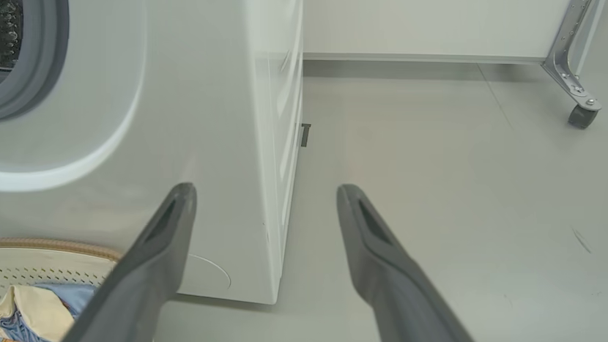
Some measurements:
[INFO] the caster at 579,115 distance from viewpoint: 79cm.
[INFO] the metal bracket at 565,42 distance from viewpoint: 84cm.
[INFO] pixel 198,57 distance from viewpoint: 22cm.
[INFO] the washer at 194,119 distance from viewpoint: 26cm.
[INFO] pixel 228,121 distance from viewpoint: 26cm.
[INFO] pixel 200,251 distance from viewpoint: 38cm.
